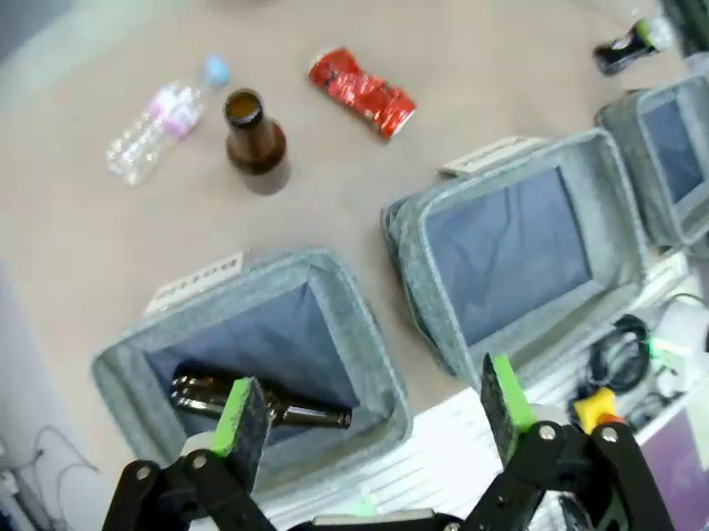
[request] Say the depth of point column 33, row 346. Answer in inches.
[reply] 15.5in
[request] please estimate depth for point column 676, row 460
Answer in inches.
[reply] 23.8in
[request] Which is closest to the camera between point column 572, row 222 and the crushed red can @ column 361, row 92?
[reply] The crushed red can @ column 361, row 92
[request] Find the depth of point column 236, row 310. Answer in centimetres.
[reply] 42.1cm
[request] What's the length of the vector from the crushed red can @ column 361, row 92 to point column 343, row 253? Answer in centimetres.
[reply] 18.1cm
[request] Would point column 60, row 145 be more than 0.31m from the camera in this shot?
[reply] Yes
